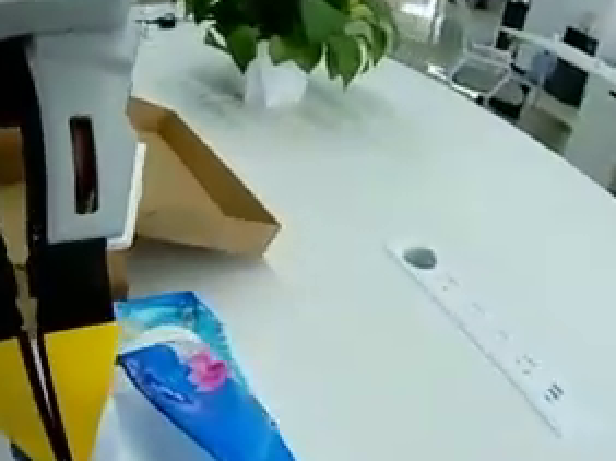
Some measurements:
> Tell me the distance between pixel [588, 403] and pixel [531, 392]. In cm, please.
7.4
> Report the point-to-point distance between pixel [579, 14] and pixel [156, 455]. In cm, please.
569.7
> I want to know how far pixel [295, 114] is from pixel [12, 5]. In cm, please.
73.2
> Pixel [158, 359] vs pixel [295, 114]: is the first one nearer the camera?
yes
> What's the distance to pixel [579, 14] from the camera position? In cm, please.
411.9
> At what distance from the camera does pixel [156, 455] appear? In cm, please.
12.6
